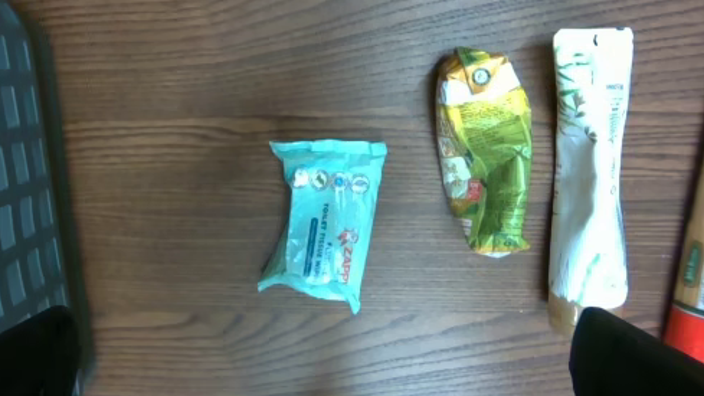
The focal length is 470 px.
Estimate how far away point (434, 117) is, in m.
0.349
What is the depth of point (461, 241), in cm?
36.3
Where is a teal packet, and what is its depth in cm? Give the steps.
Position in the image: (333, 167)
Opposite edges: (315, 297), (329, 140)
Span in the image = sqrt((329 - 315)^2 + (297 - 140)^2) = 158 px
True span ≈ 12.6 cm
Distance = focal length * true span / span in the image = 470 * 12.6 / 158 = 37.5 cm
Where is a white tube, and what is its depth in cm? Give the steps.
Position in the image: (589, 281)
Opposite edges: (555, 180), (618, 181)
Span in the image = sqrt((618 - 555)^2 + (181 - 180)^2) = 63 px
True span ≈ 4.4 cm
Distance = focal length * true span / span in the image = 470 * 4.4 / 63 = 32.8 cm
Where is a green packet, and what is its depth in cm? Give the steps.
Position in the image: (483, 104)
Opposite edges: (481, 51), (489, 256)
Span in the image = sqrt((489 - 481)^2 + (256 - 51)^2) = 205 px
True span ≈ 13.1 cm
Distance = focal length * true span / span in the image = 470 * 13.1 / 205 = 30.0 cm
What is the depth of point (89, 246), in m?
0.393
